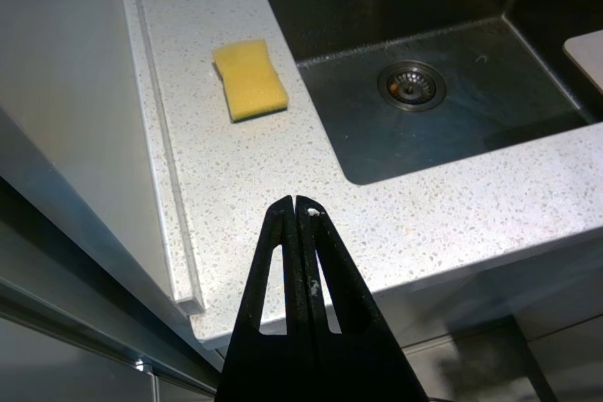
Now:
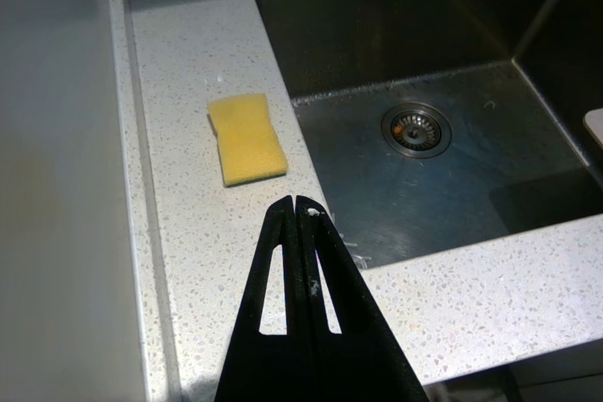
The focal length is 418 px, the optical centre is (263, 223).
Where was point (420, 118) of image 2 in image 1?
[415, 75]
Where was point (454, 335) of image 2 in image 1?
[447, 235]
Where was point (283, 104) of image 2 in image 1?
[282, 50]
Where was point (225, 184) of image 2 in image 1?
[232, 120]
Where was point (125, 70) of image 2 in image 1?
[136, 24]
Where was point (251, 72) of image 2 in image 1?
[251, 24]
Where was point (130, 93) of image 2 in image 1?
[142, 43]
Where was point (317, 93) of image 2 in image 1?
[315, 56]
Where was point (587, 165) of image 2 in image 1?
[578, 108]
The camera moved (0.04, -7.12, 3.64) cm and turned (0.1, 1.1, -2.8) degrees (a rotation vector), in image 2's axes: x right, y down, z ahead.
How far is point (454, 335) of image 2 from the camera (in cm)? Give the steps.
In image 1: (447, 235)
Lens distortion: small
With the camera's turn undone = (447, 235) rotated by (-0.1, -1.1, 2.8) degrees = (437, 244)
Shift in y = 244 - 335 = -91 px
Pixels from centre = 244 - 223 = 21 px
Depth = (focal length * move down - pixels from centre * move ahead) / shift = (418 * (-7.12) - 21 * 3.64) / (-91) = (-2976.16 - 76.44) / (-91) = -3052.6 / (-91) = 33.5 cm
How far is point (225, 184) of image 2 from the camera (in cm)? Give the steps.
In image 1: (232, 120)
Lens distortion: small
With the camera's turn undone = (232, 120) rotated by (-0.1, -1.1, 2.8) degrees = (229, 119)
Shift in y = 119 - 184 = -65 px
Pixels from centre = 119 - 223 = -104 px
Depth = (focal length * move down - pixels from centre * move ahead) / shift = (418 * (-7.12) - (-104) * 3.64) / (-65) = (-2976.16 - (-378.56)) / (-65) = -2597.6 / (-65) = 40.0 cm
